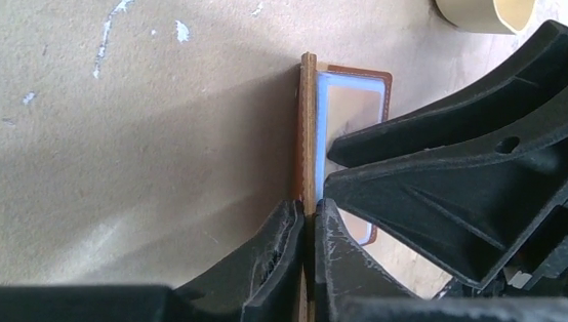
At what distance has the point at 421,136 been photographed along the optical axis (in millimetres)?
202

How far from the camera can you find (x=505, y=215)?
0.171m

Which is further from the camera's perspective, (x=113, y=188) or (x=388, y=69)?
(x=388, y=69)

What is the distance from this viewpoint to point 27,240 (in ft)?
0.453

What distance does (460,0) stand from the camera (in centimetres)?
25.8

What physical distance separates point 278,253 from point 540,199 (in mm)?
116

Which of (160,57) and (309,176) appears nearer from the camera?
(309,176)

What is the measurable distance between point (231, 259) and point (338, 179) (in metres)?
0.103

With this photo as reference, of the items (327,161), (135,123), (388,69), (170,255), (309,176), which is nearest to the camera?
(309,176)

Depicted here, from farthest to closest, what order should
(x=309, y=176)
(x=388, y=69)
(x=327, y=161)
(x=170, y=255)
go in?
1. (x=388, y=69)
2. (x=327, y=161)
3. (x=170, y=255)
4. (x=309, y=176)

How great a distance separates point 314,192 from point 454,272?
0.297 ft

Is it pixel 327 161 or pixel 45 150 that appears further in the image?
pixel 327 161

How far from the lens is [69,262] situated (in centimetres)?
14.8

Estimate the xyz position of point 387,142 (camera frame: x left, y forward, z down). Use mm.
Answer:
(-50, 208, -9)

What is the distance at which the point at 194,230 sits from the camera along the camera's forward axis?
18.0cm

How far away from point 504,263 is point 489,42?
0.253 meters

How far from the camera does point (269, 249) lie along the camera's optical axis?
0.098m

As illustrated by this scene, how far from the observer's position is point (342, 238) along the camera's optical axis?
10.5 cm

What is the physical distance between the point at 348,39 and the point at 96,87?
12.9cm

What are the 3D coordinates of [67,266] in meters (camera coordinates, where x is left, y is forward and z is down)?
(0.068, 0.148, 0.033)

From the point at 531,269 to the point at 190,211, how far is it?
0.460 feet

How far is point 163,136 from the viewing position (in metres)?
0.162

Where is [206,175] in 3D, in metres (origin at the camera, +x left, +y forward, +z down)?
(0.030, 0.179, 0.006)
